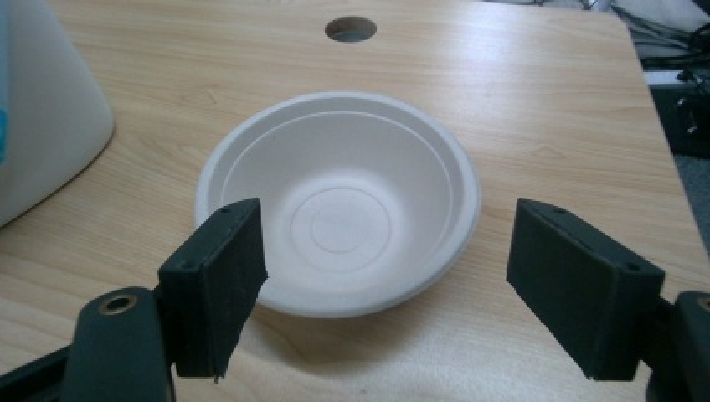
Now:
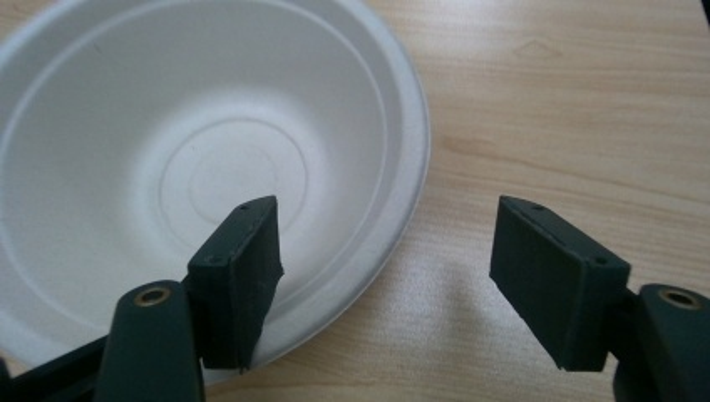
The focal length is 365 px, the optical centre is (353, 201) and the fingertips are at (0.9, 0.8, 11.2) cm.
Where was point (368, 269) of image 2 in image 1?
[432, 273]
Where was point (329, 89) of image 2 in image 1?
[408, 169]
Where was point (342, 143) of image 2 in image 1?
[416, 204]
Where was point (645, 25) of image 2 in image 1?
[624, 142]
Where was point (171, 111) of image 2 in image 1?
[301, 178]
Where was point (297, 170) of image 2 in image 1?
[383, 221]
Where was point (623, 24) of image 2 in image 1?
[608, 140]
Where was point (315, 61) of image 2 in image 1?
[401, 151]
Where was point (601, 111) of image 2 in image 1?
[594, 197]
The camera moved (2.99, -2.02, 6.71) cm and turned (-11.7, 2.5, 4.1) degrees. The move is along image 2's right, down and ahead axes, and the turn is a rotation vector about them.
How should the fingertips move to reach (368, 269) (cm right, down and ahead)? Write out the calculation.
In image 1: (432, 273)
Lens distortion: small
With the camera's turn undone = (432, 273) rotated by (11.7, -2.5, -4.1) degrees = (416, 192)
Disparity in y = 192 − 269 = -77 px
Pixels from centre = 192 − 201 = -9 px
Depth = (focal length × move down − pixels from centre × move ahead) / disparity = (365 × (-2.02) − (-9) × 6.71) / (-77) = (-737.3 − (-60.39)) / (-77) = -676.91 / (-77) = 8.8 cm
Right of the camera = (x − centre x) × depth / focal length = (368 − 353) × 8.8 / 365 = 0.4 cm
Down from the camera = (y − centre y) × depth / focal length = (269 − 201) × 8.8 / 365 = 1.6 cm
From the fingertips = (right, down, depth) − fingertips = (0.4, 1.6, 8.8) − (0.9, 0.8, 11.2) = (-0.5, 0.8, -2.4) cm
Would the fingertips close on that exact spot? maybe
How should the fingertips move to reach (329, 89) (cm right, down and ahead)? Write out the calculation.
In image 1: (408, 169)
Lens distortion: small
With the camera's turn undone = (408, 169) rotated by (11.7, -2.5, -4.1) degrees = (388, 88)
Disparity in x = 388 − 329 = 59 px
Pixels from centre = 388 − 353 = 35 px
Depth = (focal length × move right − pixels from centre × move ahead) / disparity = (365 × 2.99 − 35 × 6.71) / 59 = (1091.35 − 234.85) / 59 = 856.5 / 59 = 14.5 cm
Right of the camera = (x − centre x) × depth / focal length = (329 − 353) × 14.5 / 365 = -1.0 cm
Down from the camera = (y − centre y) × depth / focal length = (89 − 201) × 14.5 / 365 = -4.4 cm
From the fingertips = (right, down, depth) − fingertips = (-1.0, -4.4, 14.5) − (0.9, 0.8, 11.2) = (-1.9, -5.2, 3.3) cm
Would the fingertips close on that exact spot? no
